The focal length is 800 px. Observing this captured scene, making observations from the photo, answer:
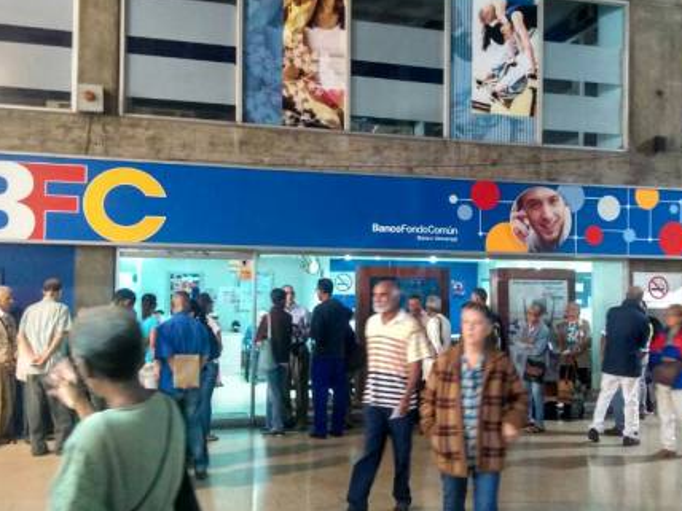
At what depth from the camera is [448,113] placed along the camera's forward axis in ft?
37.5

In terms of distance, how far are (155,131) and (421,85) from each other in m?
3.76

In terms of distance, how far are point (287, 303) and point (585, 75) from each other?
5805mm

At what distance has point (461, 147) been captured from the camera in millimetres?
11320

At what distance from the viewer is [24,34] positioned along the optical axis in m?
10.1

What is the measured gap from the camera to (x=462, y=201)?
36.7 ft

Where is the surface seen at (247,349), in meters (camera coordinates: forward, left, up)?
(10.69, 1.23, -1.25)

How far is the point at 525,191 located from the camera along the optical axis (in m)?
11.4

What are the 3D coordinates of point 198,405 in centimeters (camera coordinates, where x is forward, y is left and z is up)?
(751, 132, -139)

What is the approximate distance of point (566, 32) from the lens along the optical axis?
12019mm

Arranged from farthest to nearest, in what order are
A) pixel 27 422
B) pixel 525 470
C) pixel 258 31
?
pixel 258 31 → pixel 27 422 → pixel 525 470

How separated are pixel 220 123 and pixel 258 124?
0.50 metres

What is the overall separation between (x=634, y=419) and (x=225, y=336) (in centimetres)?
524

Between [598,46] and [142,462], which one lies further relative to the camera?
[598,46]

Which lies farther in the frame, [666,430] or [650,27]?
[650,27]

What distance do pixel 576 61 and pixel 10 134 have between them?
314 inches

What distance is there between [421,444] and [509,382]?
4.84 metres

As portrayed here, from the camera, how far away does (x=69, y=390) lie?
101 inches

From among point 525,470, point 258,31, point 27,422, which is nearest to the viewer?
point 525,470

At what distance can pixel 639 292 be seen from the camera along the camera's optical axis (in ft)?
29.3

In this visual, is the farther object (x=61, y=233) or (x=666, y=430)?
(x=61, y=233)

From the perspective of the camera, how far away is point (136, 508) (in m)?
2.17

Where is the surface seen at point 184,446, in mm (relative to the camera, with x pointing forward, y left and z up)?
(2341, 452, -554)
